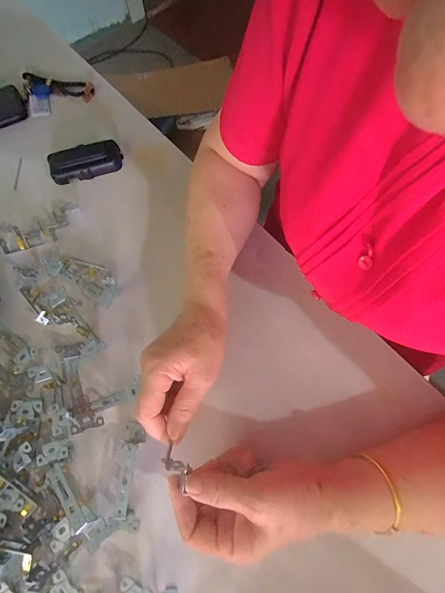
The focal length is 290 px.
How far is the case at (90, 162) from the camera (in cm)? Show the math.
Endpoints: (49, 169), (122, 154)
Actual size ≈ 11.7 cm
Size in the image = sqrt((122 - 49)^2 + (169 - 154)^2) = 75 px
Distance from the camera = focal length * actual size / size in the image = 290 * 11.7 / 75 = 45.2 cm
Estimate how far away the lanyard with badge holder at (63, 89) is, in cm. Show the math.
Endpoints: (23, 82), (94, 95)
Actual size ≈ 12.7 cm
Size in the image = sqrt((94 - 23)^2 + (95 - 82)^2) = 72 px
Distance from the camera = focal length * actual size / size in the image = 290 * 12.7 / 72 = 51.2 cm
